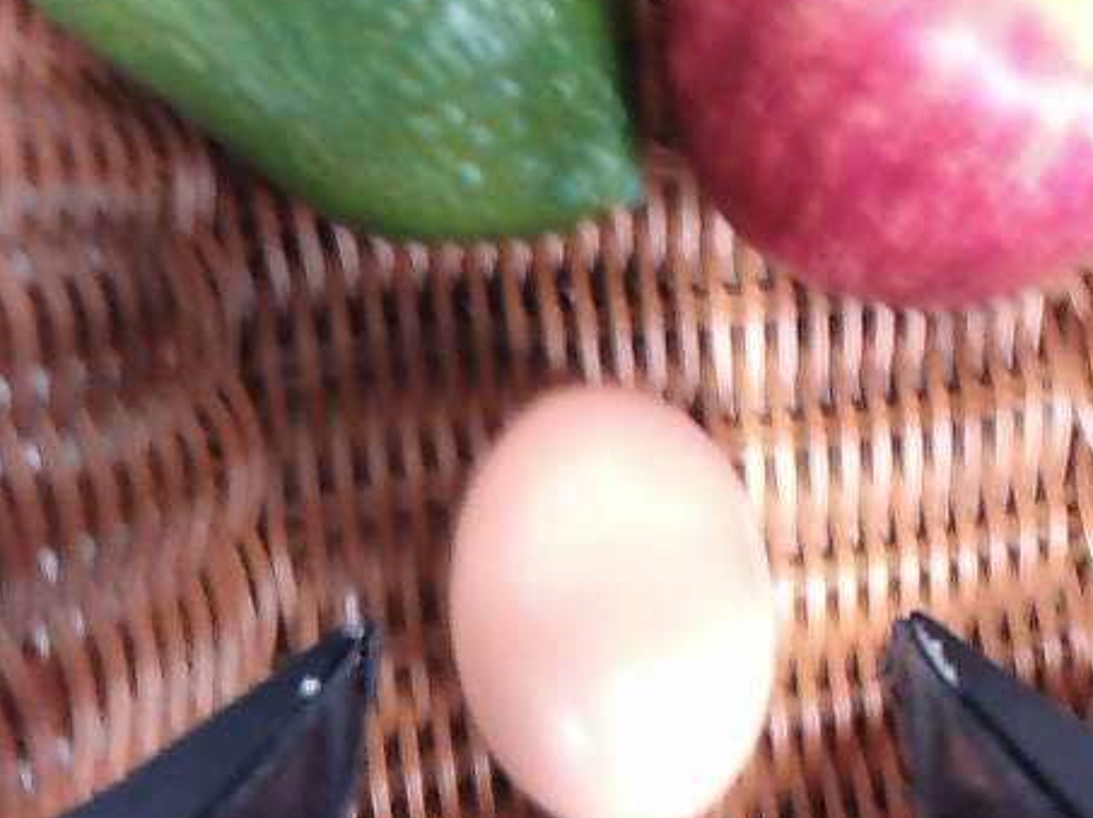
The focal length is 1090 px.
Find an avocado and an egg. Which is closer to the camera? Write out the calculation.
Avocado: pixel (317, 15), depth ≈ 11.2 cm
Egg: pixel (611, 606), depth ≈ 13.2 cm
Comparison: 11.2 < 13.2
Closer: avocado
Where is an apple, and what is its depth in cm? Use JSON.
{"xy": [990, 42], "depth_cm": 10.1}
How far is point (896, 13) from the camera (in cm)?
10.2
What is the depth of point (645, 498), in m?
0.13
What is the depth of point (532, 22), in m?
0.12
